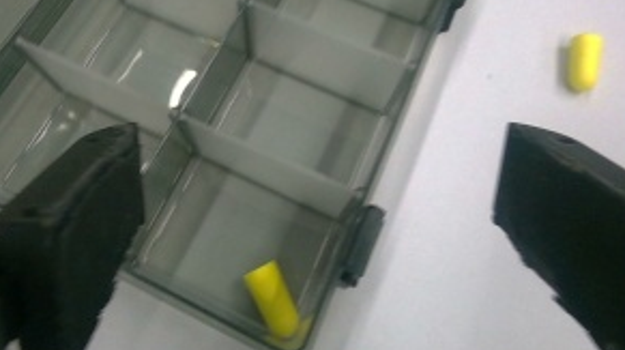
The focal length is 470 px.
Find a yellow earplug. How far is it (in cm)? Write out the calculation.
Location: (273, 299)
Endpoints: (257, 310), (290, 294)
Span in pixels = √((290 - 257)² + (310 - 294)²) = 37 px
True span ≈ 1.2 cm
Depth = focal length · true span / span in pixels = 470 · 1.2 / 37 = 15.2 cm
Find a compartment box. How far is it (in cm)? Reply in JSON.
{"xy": [275, 56], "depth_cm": 19.2}
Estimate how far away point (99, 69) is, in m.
0.20
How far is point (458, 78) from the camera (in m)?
0.20
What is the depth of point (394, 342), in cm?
16.6
